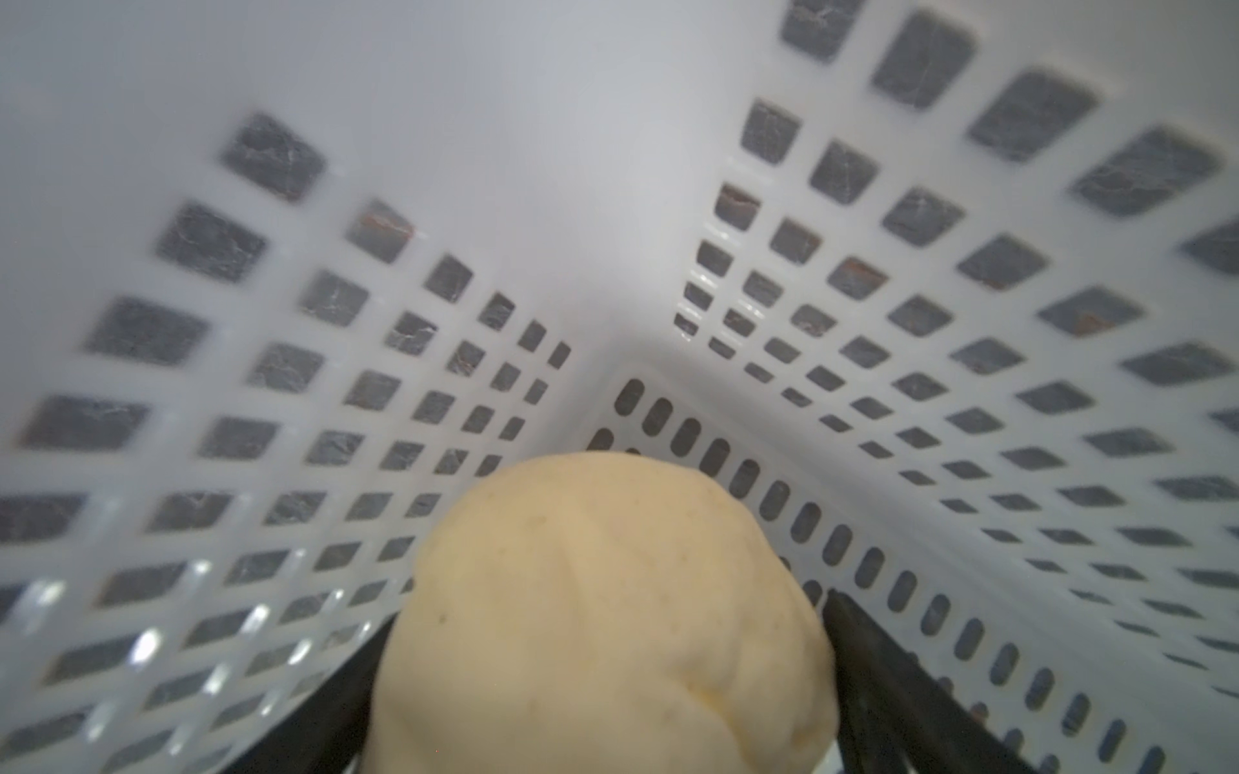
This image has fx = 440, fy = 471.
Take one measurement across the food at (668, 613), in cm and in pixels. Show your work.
Actual size ~ 6.8 cm
Edge pixels: (401, 613), (814, 613)
Apparent size = 814 - 401 = 413 px
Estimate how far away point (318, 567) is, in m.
0.079
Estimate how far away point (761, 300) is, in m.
0.082
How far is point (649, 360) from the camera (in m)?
0.124
